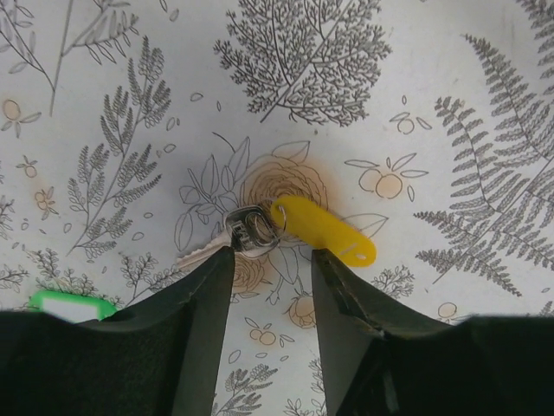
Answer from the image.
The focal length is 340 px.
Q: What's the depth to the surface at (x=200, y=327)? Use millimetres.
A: 86 mm
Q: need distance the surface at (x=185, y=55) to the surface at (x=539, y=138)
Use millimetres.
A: 138 mm
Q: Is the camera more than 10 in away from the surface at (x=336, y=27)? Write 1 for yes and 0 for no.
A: 0
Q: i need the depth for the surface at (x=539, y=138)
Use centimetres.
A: 12.4 cm
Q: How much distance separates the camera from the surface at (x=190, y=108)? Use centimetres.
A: 13.7 cm
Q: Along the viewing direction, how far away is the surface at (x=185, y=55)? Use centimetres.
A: 13.0 cm
